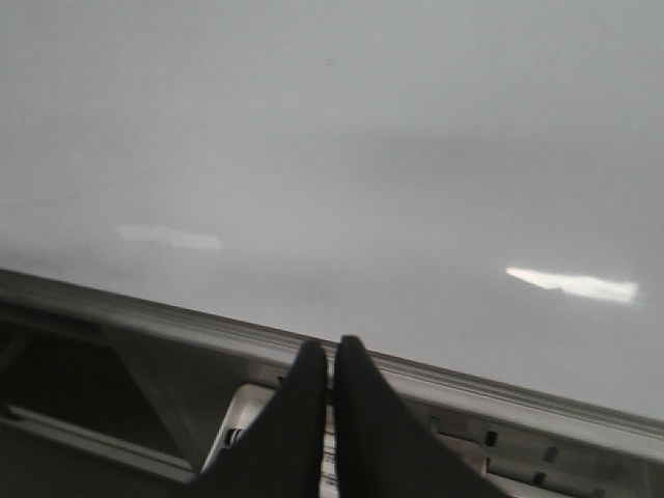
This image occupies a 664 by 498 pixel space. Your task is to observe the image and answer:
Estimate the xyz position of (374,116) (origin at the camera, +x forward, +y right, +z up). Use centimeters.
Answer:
(25.8, 1.9, 6.2)

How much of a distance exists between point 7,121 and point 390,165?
0.250m

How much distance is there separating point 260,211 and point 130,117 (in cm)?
10.0

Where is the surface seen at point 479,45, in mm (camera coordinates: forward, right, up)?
(242, 68, 91)

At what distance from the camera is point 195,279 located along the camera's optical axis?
0.291 meters

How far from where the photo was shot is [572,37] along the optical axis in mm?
231

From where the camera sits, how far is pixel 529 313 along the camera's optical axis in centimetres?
23.9

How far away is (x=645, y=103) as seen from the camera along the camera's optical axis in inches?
8.77

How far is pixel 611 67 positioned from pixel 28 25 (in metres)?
0.333

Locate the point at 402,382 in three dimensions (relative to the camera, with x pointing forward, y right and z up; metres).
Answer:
(0.255, 0.033, -0.072)

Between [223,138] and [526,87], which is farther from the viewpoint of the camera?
[223,138]

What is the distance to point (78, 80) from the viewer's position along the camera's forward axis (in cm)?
31.1

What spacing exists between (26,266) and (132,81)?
0.137 metres

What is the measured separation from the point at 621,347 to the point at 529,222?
6.8 cm

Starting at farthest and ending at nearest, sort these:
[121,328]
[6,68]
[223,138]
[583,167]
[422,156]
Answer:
[6,68] > [121,328] > [223,138] > [422,156] > [583,167]

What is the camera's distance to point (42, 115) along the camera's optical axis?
1.048 feet

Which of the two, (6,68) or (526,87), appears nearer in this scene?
(526,87)

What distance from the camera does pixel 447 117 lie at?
24.7 cm

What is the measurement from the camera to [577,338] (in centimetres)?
23.4

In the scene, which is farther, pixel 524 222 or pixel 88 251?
pixel 88 251

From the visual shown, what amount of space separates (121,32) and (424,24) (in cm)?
17.7

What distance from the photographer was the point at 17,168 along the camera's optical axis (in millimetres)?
326

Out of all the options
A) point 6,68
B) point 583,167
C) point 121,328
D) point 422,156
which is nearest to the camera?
point 583,167
